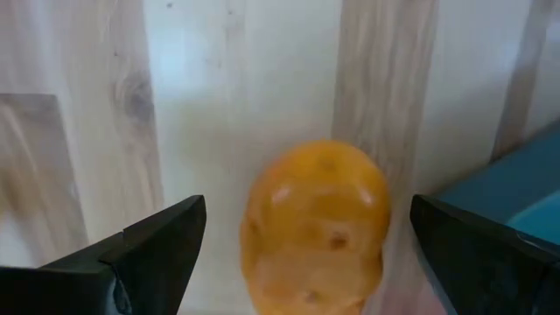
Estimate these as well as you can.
the orange-yellow fruit at x=317, y=222 z distance from camera (centimeters) ... 10.0
measured depth of the surface at x=384, y=122 (centimeters) ... 14.7
foreground pick, the surface at x=173, y=42 vs the surface at x=246, y=182 ... surface at x=173, y=42
measured depth of the surface at x=145, y=253 (centimeters) ... 6.9
the orange-yellow fruit at x=317, y=222 / the surface at x=339, y=217 distance (centimeters) ... 0.8
the surface at x=477, y=73 distance from viewpoint (centimeters) ... 14.2
the surface at x=339, y=217 camera depth (centimeters) ... 9.9
